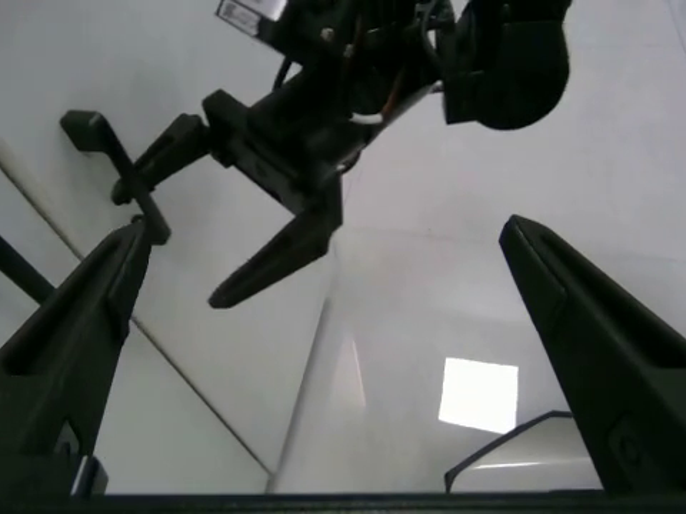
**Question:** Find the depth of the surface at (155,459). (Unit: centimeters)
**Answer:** Around 38.7 centimeters.

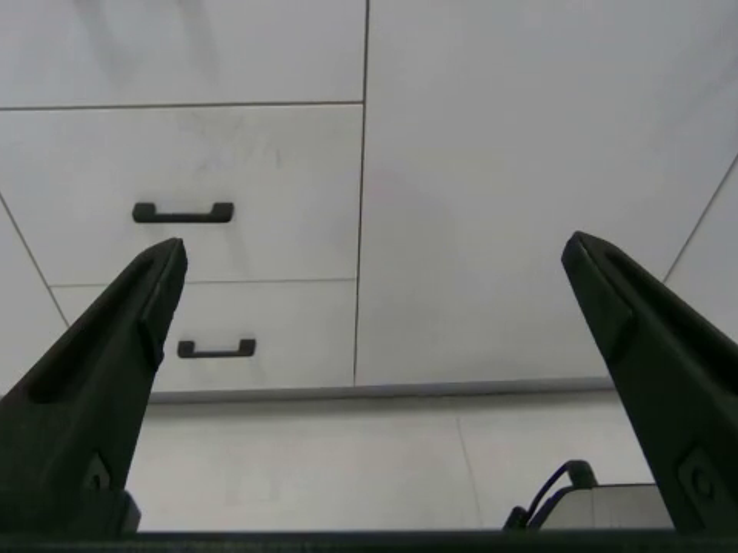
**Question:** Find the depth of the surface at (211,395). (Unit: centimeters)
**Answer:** Around 79.0 centimeters.

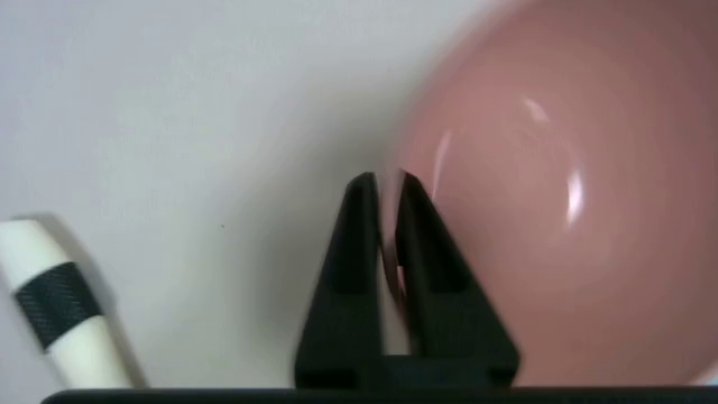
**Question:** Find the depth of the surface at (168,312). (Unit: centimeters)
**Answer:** Around 17.4 centimeters.

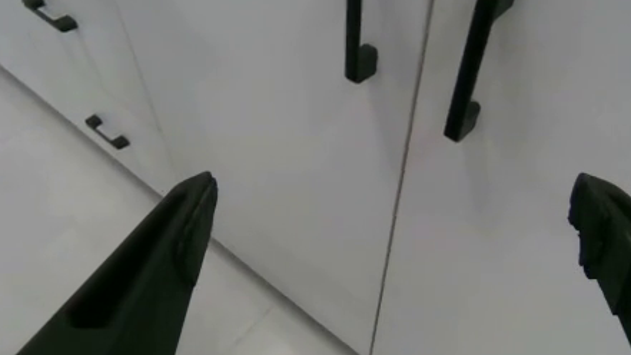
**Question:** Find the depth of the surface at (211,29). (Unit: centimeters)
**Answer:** Around 44.2 centimeters.

